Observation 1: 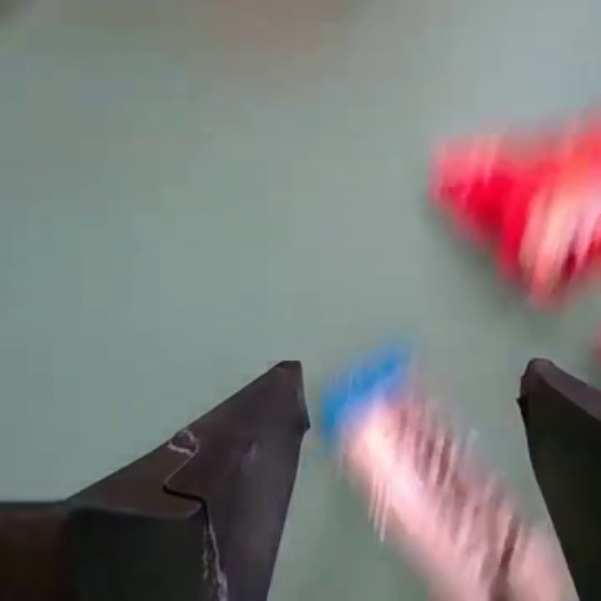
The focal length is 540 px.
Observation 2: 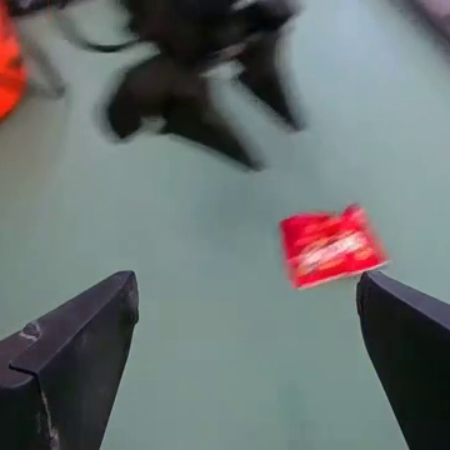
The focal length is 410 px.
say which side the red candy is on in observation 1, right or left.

Right.

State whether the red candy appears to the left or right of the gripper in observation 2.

Right.

